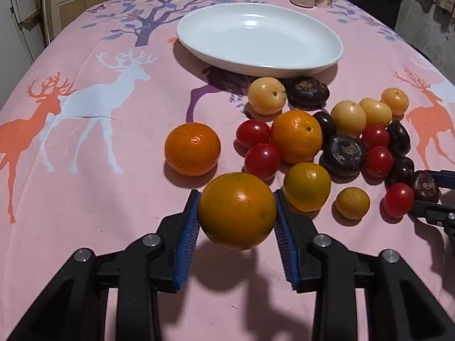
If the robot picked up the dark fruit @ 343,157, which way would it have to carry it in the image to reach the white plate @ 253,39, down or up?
Up
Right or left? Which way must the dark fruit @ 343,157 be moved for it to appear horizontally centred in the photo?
Left
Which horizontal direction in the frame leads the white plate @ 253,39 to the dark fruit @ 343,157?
Right
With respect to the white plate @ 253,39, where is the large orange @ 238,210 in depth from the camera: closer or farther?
Closer
